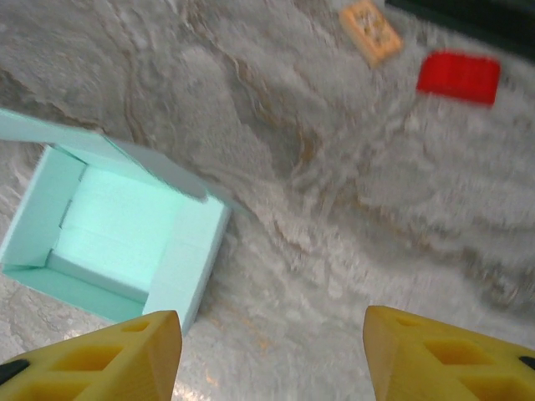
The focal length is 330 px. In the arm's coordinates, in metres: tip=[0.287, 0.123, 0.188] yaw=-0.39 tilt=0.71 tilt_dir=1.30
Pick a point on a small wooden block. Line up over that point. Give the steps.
Small wooden block: at (363, 21)
Going straight down, the gripper lands at: (293, 300)
Offset right in the image ≈ 0.072 m
Offset up in the image ≈ 0.237 m
Image right, in the arm's axes = (cos(yaw), sin(yaw)) = (cos(-0.39), sin(-0.39)) = (0.925, -0.380)
Image up, in the arm's axes = (-sin(yaw), cos(yaw)) = (0.380, 0.925)
Move = offset right × image right + offset up × image up = 0.072 × (0.925, -0.380) + 0.237 × (0.380, 0.925) = (0.157, 0.192) m
Target = tip + move = (0.287, 0.123) + (0.157, 0.192) = (0.444, 0.315) m
Distance to move = √(0.157² + 0.192²) = 0.248 m
Already lined up (within 0.02 m)? 0.248 ≥ 0.02, so no
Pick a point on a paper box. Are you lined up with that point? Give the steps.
Paper box: at (115, 231)
Going straight down, the gripper lands at: (293, 300)
Offset right in the image ≈ -0.152 m
Offset up in the image ≈ 0.059 m
Image right, in the arm's axes = (cos(yaw), sin(yaw)) = (cos(-0.39), sin(-0.39)) = (0.925, -0.380)
Image up, in the arm's axes = (-sin(yaw), cos(yaw)) = (0.380, 0.925)
Move = offset right × image right + offset up × image up = -0.152 × (0.925, -0.380) + 0.059 × (0.380, 0.925) = (-0.118, 0.112) m
Target = tip + move = (0.287, 0.123) + (-0.118, 0.112) = (0.169, 0.235) m
Distance to move = √((-0.118)² + 0.112²) = 0.163 m
Lined up (within 0.02 m)? 0.163 ≥ 0.02, so no
